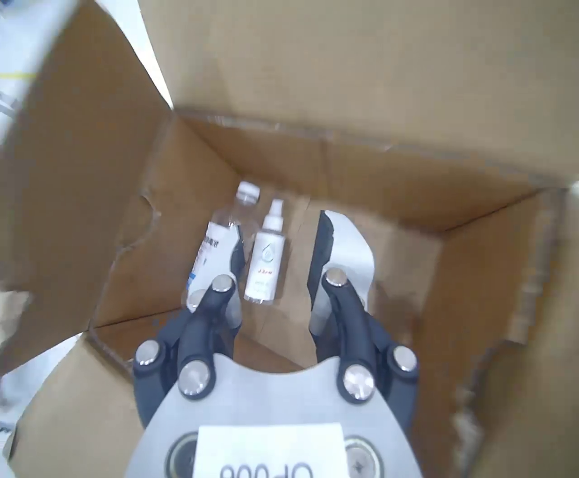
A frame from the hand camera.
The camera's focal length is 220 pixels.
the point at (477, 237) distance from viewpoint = 18.6 cm.
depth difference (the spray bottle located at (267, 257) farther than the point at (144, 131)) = 9.1 cm.
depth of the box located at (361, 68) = 12.1 cm.
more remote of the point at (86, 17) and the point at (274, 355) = The point at (274, 355).
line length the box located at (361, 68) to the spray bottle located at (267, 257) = 20.8 cm.
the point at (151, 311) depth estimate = 24.6 cm.
